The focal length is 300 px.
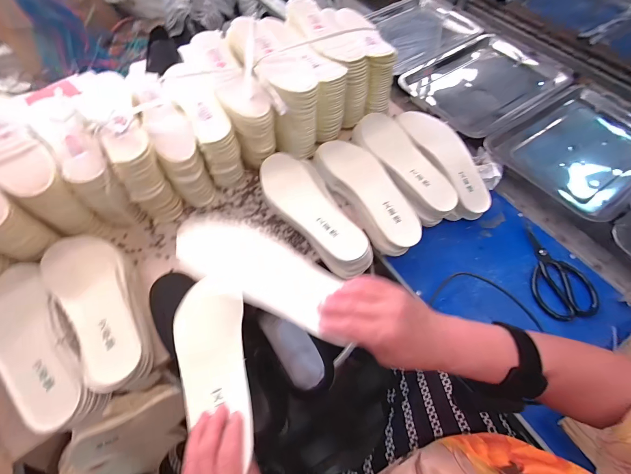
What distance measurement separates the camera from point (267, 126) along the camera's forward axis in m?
0.511

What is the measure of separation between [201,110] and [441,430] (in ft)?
2.101

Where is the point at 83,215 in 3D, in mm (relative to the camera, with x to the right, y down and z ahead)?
(-375, -35, 480)

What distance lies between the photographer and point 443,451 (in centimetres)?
26.9

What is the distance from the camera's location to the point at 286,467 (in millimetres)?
816

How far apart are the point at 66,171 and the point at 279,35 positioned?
1.432 feet

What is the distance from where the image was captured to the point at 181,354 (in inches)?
13.93

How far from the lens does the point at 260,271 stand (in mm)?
383

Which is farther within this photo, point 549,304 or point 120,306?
point 549,304

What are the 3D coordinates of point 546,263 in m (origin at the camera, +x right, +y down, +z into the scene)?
(0.425, 0.049, 0.544)

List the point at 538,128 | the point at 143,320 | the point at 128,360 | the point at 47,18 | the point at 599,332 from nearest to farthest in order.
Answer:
the point at 128,360 < the point at 143,320 < the point at 599,332 < the point at 538,128 < the point at 47,18

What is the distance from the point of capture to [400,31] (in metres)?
0.938

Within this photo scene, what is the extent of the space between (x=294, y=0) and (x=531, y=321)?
76.5 cm

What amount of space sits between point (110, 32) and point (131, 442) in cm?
220.9

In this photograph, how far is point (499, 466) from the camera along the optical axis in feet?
0.790

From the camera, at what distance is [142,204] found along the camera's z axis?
1.679 ft

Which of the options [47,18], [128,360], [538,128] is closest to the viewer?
[128,360]

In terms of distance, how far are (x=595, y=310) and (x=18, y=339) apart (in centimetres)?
86.8

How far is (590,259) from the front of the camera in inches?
22.32

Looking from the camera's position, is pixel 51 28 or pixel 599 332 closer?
pixel 599 332

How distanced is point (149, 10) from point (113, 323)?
8.058 feet

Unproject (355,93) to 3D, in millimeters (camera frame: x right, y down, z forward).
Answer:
(80, -285, 589)

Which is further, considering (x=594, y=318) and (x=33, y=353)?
(x=594, y=318)
